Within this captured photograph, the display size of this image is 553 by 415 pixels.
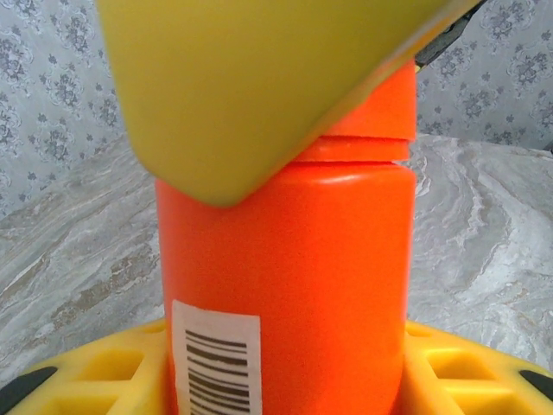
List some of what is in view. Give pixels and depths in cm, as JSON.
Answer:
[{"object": "white barcode label", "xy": [216, 364], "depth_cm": 5.2}, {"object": "orange bottle", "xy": [284, 259], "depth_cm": 4.6}]

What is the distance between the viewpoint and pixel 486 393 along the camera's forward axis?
5.5cm

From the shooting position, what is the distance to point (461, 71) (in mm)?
555

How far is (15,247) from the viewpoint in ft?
1.346

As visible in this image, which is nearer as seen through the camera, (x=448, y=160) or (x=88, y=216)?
(x=88, y=216)

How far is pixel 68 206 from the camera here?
465mm

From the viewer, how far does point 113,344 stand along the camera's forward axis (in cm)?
7.1

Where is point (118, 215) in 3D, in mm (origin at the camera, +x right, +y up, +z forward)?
(-214, -10, 447)

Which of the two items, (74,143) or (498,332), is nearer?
(498,332)

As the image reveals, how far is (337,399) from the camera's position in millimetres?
52

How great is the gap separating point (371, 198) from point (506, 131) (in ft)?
2.220

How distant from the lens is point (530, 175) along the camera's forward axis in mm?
478

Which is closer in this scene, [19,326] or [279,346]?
[279,346]

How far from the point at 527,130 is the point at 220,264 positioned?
2.281 feet

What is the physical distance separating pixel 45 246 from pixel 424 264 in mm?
447

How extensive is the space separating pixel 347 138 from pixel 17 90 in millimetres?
572

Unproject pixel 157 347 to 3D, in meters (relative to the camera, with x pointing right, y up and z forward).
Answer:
(-0.025, -0.029, 0.070)

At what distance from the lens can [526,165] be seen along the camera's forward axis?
1.627 ft
